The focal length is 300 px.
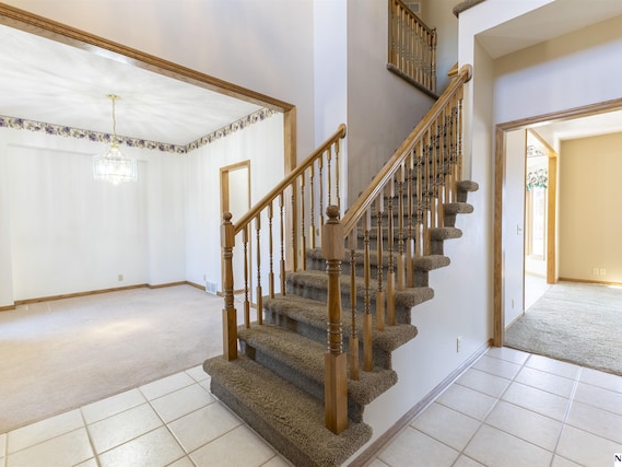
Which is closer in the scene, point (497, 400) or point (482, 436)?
point (482, 436)

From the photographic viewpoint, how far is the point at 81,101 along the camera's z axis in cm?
373

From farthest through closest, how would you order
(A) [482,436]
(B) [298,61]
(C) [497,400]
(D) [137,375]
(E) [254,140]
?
(E) [254,140] > (B) [298,61] > (D) [137,375] > (C) [497,400] > (A) [482,436]

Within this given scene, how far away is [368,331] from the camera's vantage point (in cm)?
156

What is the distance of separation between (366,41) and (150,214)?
472cm

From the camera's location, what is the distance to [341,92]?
300 cm

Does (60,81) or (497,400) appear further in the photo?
(60,81)

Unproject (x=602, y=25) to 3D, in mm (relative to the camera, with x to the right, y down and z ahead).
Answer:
(2271, -1614, 2311)

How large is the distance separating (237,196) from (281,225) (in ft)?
10.2

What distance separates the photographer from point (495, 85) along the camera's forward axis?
9.42 ft

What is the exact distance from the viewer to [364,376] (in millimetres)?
1573

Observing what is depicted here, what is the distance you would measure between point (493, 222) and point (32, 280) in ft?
20.9

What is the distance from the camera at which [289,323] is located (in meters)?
2.27

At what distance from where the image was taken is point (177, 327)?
11.7 feet

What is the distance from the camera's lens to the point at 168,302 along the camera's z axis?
4682 mm

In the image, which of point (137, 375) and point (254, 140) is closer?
point (137, 375)

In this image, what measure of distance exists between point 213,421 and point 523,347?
2.81m

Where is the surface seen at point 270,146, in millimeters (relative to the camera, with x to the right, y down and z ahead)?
(-529, -1149, 4000)

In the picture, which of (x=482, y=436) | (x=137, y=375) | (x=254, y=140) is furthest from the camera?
(x=254, y=140)

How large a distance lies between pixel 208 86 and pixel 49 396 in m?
2.57

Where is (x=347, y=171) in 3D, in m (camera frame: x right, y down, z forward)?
(0.36, -0.62, 3.01)

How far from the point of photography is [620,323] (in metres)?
3.43

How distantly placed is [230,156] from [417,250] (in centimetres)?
361
